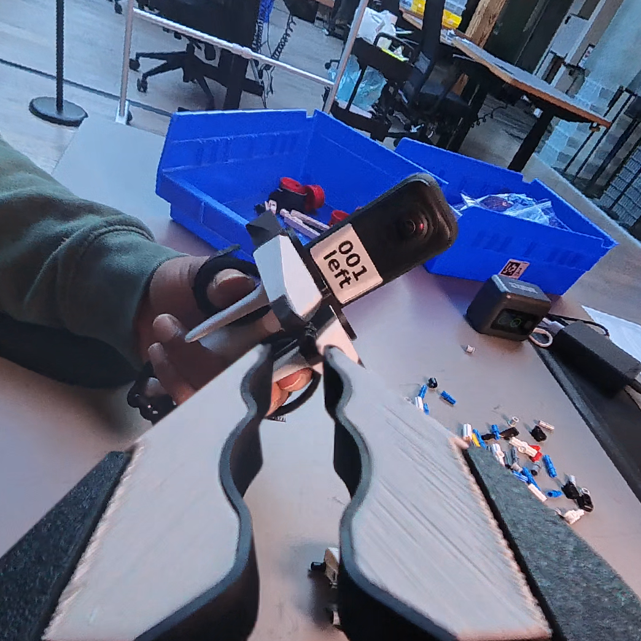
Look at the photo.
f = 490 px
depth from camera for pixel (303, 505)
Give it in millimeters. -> 313
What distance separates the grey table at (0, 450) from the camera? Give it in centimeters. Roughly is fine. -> 27
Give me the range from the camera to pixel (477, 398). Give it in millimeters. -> 493
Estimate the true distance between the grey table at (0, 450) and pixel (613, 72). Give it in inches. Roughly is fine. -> 260
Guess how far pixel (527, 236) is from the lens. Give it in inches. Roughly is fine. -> 27
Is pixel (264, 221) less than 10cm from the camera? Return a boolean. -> false
